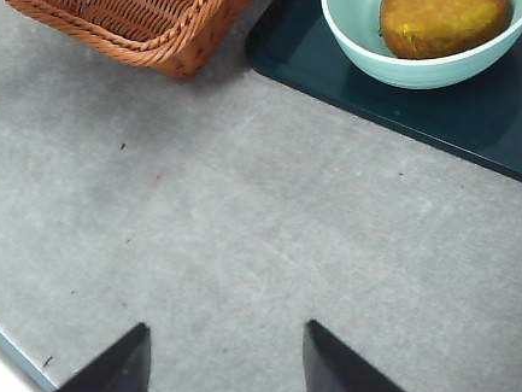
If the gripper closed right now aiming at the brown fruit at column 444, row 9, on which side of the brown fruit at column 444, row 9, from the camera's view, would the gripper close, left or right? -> left
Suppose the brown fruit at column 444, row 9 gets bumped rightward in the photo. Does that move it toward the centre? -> no
